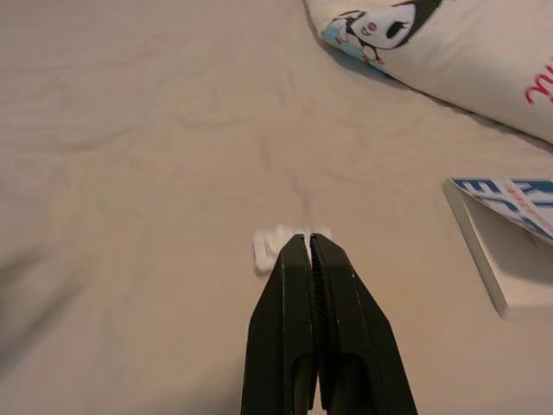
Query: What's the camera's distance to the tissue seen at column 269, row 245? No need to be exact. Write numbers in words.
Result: Twenty-nine centimetres.
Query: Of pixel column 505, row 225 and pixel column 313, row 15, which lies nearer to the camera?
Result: Pixel column 505, row 225.
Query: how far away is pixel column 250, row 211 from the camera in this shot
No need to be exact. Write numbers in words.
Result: Thirty-three centimetres.
